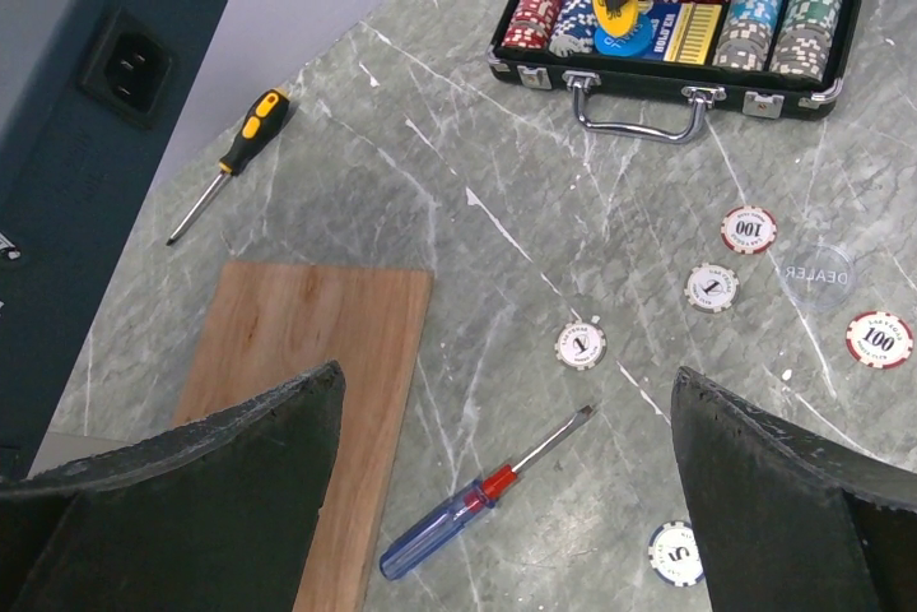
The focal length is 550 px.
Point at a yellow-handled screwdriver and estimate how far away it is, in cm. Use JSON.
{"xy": [263, 124], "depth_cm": 57.0}
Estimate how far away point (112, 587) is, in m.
0.07
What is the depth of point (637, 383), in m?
0.41
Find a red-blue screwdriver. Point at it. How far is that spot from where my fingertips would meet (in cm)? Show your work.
Where the fingertips would meet: at (507, 374), depth ≈ 14.9 cm
Red-blue screwdriver: at (442, 523), depth ≈ 39.7 cm
Ahead = object depth - fingertip depth = 39.7 - 14.9 = 24.8 cm
Right of the fingertips ≈ -5.7 cm
Down from the fingertips ≈ 13.7 cm
Total distance = sqrt(ahead^2 + right^2 + down^2) = sqrt(24.8^2 + (-5.7)^2 + 13.7^2) = 28.9 cm
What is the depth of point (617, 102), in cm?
48.8
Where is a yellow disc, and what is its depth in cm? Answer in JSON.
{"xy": [619, 24], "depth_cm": 44.0}
